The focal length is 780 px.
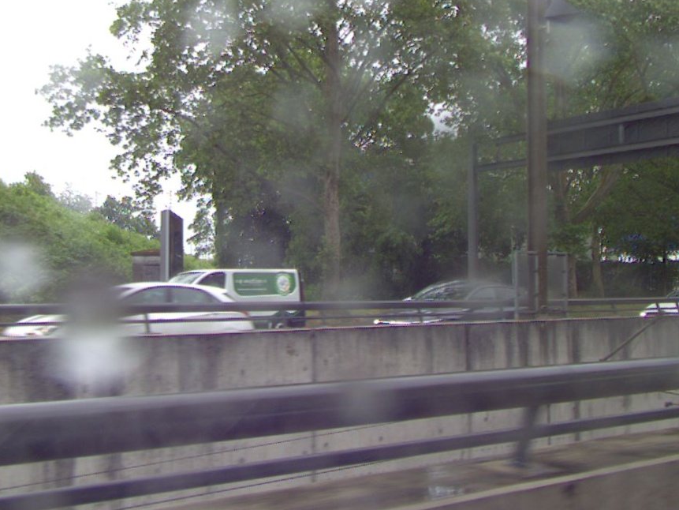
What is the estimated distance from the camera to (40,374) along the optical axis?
939 cm

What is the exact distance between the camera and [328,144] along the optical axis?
30.2 m

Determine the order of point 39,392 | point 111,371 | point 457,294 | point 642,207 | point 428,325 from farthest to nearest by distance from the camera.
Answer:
point 642,207, point 457,294, point 428,325, point 111,371, point 39,392

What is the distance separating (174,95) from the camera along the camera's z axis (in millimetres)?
28690

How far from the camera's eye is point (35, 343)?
9334mm

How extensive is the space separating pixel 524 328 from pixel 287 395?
18.8 feet

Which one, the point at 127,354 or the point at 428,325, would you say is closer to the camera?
the point at 127,354

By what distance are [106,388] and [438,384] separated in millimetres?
6343

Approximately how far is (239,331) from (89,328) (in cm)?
222

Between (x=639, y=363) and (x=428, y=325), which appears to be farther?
(x=639, y=363)

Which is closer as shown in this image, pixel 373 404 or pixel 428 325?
pixel 373 404

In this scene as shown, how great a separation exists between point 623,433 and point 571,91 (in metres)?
35.1

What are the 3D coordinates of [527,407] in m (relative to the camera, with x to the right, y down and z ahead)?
(3.43, 2.76, 15.52)

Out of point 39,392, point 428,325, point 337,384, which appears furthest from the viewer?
point 428,325

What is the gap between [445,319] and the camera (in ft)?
46.8

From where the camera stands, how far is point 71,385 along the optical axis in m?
9.63

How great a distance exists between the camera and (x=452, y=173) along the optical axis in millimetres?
39378

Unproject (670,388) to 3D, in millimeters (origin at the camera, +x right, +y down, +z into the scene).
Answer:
(7217, 2852, 19054)

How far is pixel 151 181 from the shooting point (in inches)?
1099

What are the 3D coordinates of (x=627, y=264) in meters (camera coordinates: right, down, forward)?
(23.34, 0.83, 70.31)

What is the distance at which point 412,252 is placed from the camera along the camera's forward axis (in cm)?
5534

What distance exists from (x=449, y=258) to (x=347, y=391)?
4274 centimetres

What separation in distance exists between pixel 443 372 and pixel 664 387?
7.05m
